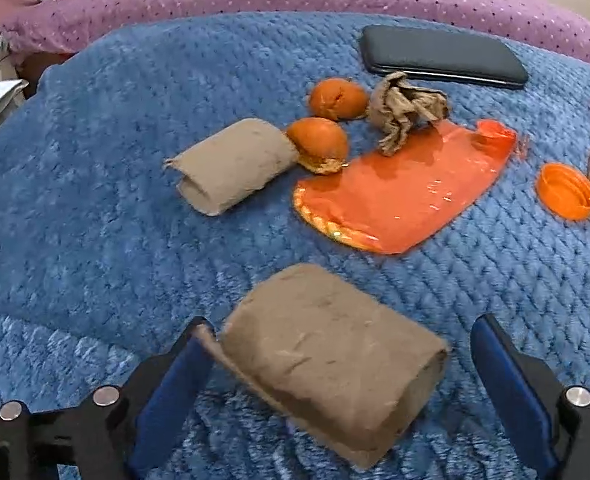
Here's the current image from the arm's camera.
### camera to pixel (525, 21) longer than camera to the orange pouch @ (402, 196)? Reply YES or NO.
YES

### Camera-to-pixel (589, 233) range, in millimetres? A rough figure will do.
Approx. 157 mm

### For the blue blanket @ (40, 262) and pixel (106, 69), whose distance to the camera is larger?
Pixel (106, 69)

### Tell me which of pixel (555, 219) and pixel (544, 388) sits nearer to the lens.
Pixel (544, 388)

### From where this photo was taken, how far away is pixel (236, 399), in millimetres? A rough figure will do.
Approx. 109 mm

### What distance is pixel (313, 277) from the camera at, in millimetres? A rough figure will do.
Approx. 113 mm

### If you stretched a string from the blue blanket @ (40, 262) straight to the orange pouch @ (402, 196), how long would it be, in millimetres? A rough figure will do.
Approx. 188 mm

